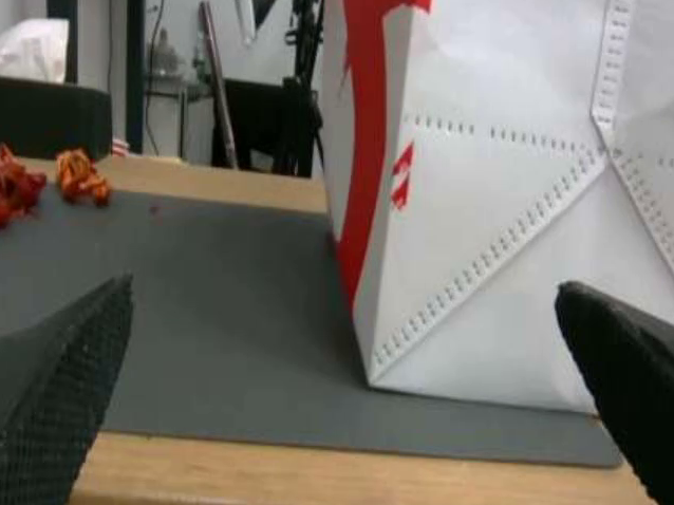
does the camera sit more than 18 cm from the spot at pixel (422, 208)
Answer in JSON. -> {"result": true}
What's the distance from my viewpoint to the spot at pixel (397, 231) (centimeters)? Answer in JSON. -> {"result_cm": 24}
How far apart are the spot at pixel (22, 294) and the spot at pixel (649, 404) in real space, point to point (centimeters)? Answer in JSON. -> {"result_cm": 32}
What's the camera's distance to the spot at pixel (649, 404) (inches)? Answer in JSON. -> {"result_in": 4}
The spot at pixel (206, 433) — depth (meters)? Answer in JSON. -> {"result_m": 0.20}
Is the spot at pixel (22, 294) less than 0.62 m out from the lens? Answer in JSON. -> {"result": true}
